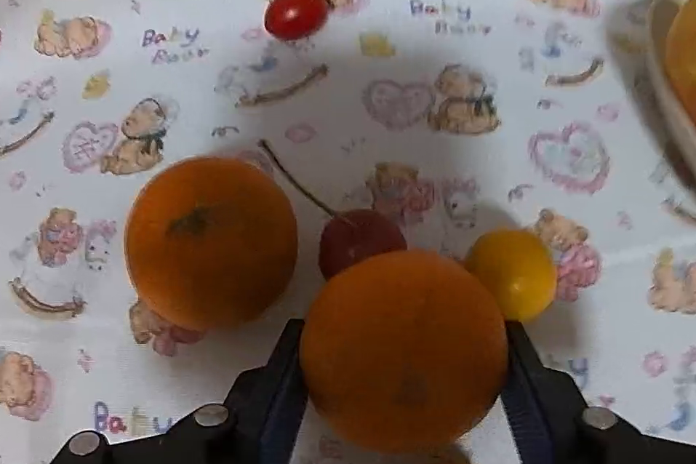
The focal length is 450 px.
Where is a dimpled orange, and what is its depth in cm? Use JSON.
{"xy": [404, 339], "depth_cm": 9.1}
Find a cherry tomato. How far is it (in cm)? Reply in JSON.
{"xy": [299, 10], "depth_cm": 17.2}
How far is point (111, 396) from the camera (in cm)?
11.3
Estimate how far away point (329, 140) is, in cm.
16.1
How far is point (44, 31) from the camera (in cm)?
16.0
